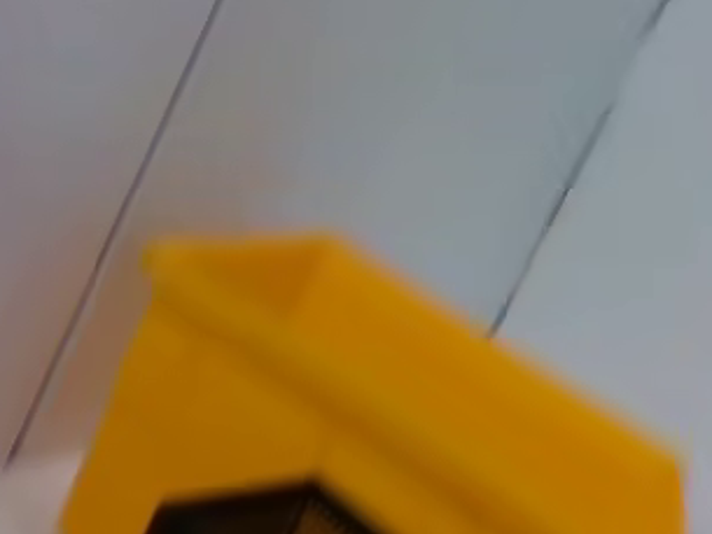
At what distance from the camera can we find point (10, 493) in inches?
21.94

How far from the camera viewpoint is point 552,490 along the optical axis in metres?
0.58

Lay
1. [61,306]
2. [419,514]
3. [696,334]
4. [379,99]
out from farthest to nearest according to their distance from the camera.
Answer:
[696,334]
[379,99]
[61,306]
[419,514]

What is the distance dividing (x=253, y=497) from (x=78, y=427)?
219 mm

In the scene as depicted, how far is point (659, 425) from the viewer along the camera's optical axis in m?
0.87

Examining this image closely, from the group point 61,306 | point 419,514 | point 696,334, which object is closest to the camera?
point 419,514

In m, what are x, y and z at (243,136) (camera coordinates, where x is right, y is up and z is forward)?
(-0.046, 0.054, 0.584)

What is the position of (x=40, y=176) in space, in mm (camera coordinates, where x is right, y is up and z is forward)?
(-111, 32, 501)

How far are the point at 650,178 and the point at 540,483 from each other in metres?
0.33

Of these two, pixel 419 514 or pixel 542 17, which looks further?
pixel 542 17

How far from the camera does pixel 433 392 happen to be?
1.964 feet

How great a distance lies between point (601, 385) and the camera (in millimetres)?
889

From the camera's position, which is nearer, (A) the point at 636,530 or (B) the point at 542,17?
(A) the point at 636,530

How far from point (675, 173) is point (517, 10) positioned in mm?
196

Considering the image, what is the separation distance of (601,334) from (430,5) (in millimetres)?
315

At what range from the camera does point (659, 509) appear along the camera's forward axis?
0.56 meters

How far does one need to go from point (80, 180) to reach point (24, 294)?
0.158ft

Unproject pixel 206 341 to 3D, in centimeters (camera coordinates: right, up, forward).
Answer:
(-5.2, -2.6, 50.1)

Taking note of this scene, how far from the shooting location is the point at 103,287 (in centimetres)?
56.2

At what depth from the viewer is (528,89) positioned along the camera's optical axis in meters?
0.77

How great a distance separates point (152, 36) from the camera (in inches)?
19.89

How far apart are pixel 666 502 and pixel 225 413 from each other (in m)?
0.18

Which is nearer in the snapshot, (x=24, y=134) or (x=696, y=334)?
(x=24, y=134)
